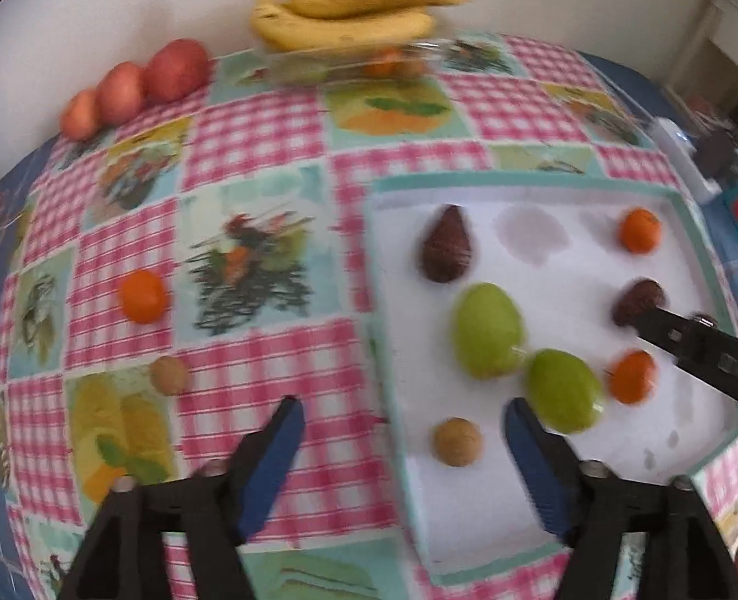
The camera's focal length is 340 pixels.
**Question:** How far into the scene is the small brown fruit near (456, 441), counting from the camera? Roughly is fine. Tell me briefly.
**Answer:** From the lens, the small brown fruit near (456, 441) is about 15 centimetres away.

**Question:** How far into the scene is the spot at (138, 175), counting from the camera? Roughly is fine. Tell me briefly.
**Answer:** From the lens, the spot at (138, 175) is about 24 centimetres away.

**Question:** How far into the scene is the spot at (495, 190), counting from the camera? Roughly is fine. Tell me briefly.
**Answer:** From the lens, the spot at (495, 190) is about 21 centimetres away.

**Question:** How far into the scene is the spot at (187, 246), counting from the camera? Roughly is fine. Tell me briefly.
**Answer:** From the lens, the spot at (187, 246) is about 21 centimetres away.

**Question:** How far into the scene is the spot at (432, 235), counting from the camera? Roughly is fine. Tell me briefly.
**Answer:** From the lens, the spot at (432, 235) is about 18 centimetres away.

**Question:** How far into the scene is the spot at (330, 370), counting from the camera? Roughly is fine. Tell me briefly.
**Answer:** From the lens, the spot at (330, 370) is about 18 centimetres away.

